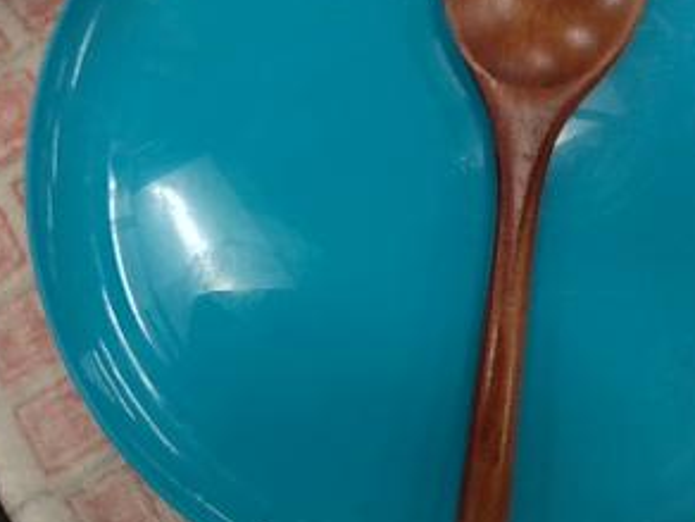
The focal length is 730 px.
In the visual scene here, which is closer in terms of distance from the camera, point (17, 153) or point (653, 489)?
point (653, 489)

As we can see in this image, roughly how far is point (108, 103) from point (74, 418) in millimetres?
69

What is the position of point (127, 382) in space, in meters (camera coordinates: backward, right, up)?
(-0.157, -0.047, -0.026)

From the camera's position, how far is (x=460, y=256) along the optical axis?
0.506ft

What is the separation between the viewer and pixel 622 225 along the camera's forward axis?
151mm

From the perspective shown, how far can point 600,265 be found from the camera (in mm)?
151

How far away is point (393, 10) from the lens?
0.157 m

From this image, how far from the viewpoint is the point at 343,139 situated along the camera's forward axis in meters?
0.157

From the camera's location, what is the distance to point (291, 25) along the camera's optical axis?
159 millimetres

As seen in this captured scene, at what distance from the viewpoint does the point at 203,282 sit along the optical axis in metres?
0.159

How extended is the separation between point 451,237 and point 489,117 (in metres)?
0.026

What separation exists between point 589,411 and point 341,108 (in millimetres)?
82

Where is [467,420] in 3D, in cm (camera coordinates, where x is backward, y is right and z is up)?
(-15.3, 2.5, -3.3)

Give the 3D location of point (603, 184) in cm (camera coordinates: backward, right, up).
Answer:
(-15.2, 5.4, 1.6)

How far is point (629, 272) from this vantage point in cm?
15.1

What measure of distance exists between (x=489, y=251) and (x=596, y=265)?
2.2 centimetres

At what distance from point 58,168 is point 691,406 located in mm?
141

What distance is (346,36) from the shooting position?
15.8cm

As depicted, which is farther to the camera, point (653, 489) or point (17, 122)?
point (17, 122)

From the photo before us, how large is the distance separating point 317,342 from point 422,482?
1.43 inches
